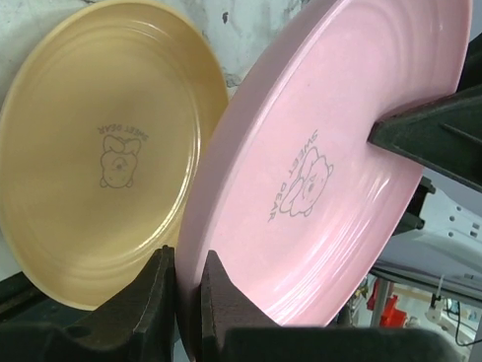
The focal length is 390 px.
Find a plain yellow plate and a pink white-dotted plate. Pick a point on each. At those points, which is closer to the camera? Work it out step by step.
Plain yellow plate: at (115, 105), depth ≈ 25.4 cm
Pink white-dotted plate: at (297, 201), depth ≈ 19.2 cm
Compare the depths: 19.2 < 25.4
Closer to the camera: pink white-dotted plate
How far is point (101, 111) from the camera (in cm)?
24.7
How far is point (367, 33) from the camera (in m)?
0.158
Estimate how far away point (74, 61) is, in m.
0.221
